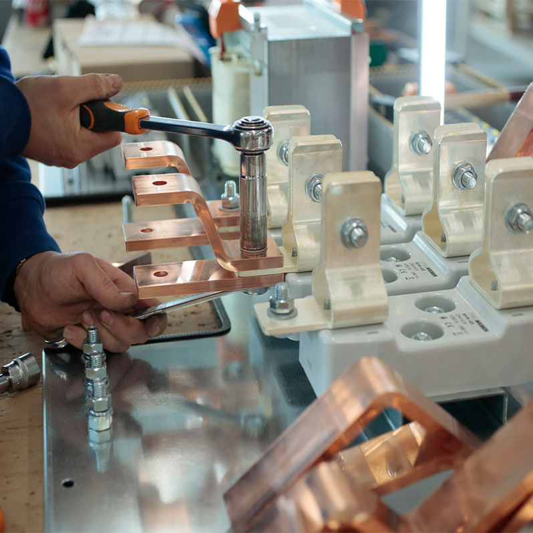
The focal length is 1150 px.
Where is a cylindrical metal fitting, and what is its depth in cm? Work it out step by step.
Location: (252, 203)
Endpoints: (252, 155), (254, 251)
Size in pixels = sqrt((254 - 252)^2 + (251 - 155)^2) = 96 px
Actual size: about 7.4 cm
Depth = focal length * actual size / size in pixels = 1150 * 7.4 / 96 = 88.6 cm
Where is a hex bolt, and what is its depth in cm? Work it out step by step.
Location: (282, 303)
Endpoints: (280, 282), (282, 319)
Size in pixels = sqrt((282 - 280)^2 + (319 - 282)^2) = 37 px
Actual size: about 2.7 cm
Depth = focal length * actual size / size in pixels = 1150 * 2.7 / 37 = 83.9 cm
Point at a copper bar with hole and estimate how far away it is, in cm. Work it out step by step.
Location: (194, 196)
Endpoints: (134, 176), (277, 267)
Size in pixels = sqrt((277 - 134)^2 + (267 - 176)^2) = 169 px
Actual size: about 13.4 cm
Depth = focal length * actual size / size in pixels = 1150 * 13.4 / 169 = 91.2 cm
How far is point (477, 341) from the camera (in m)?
0.82
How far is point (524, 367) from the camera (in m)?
0.84
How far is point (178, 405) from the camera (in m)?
0.86
